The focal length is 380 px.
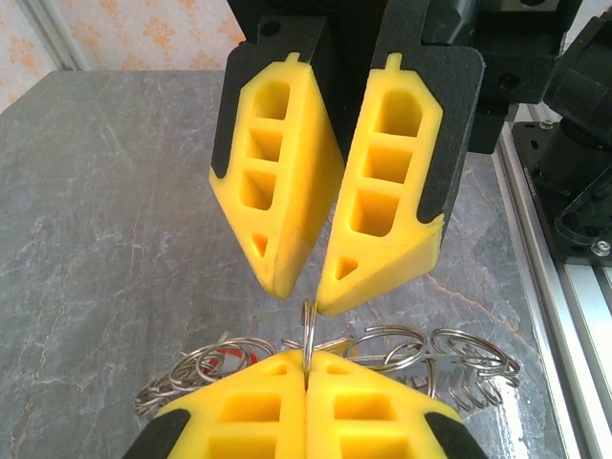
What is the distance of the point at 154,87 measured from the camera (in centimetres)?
59.1

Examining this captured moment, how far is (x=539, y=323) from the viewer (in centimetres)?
29.1

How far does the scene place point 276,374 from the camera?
81 millimetres

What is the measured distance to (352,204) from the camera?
0.093 metres

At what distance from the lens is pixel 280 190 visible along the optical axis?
10.0 cm

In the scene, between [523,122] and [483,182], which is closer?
[483,182]

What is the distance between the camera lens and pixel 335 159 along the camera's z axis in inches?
5.20

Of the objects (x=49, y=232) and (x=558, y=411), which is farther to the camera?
(x=49, y=232)

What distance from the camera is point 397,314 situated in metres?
0.306

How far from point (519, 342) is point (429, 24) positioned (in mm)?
271

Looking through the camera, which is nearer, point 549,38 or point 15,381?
point 549,38

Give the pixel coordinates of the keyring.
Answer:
(382, 349)

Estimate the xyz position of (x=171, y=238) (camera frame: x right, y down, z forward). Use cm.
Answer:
(-13.1, 0.8, 38.0)

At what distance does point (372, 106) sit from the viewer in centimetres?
9.1

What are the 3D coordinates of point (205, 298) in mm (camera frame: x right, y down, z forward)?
(-85, 60, 330)

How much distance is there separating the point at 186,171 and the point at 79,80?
1.159 feet

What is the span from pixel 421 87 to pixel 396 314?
0.807 ft

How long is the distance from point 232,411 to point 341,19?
0.339 feet
